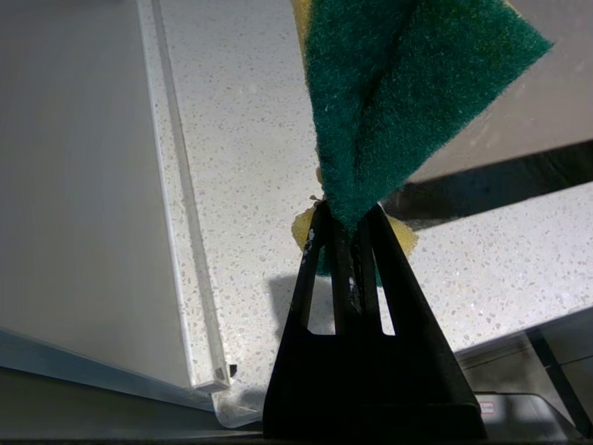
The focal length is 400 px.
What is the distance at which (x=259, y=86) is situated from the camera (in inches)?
16.92

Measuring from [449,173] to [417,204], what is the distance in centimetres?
4.5

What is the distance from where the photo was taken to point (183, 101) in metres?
0.422

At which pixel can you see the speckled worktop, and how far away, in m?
[262,124], 0.401 m

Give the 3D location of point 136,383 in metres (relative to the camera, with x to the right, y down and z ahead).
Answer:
(-0.070, 0.071, 0.178)

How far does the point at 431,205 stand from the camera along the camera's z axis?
13.53 inches

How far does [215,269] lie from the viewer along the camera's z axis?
1.059 feet

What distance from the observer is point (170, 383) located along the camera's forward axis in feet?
0.662

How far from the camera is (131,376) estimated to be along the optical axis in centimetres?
16.8

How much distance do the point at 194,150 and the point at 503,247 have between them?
0.287 metres

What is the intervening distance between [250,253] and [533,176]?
0.878 feet

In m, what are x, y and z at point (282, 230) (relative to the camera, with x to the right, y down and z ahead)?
(-0.011, 0.007, 0.336)

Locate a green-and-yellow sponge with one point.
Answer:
[398,93]

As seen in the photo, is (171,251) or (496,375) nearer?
(171,251)

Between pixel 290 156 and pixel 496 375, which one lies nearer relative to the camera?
pixel 290 156

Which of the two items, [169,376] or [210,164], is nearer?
[169,376]

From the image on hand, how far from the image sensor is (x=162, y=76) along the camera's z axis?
38.1 centimetres

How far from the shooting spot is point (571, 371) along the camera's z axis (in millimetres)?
909
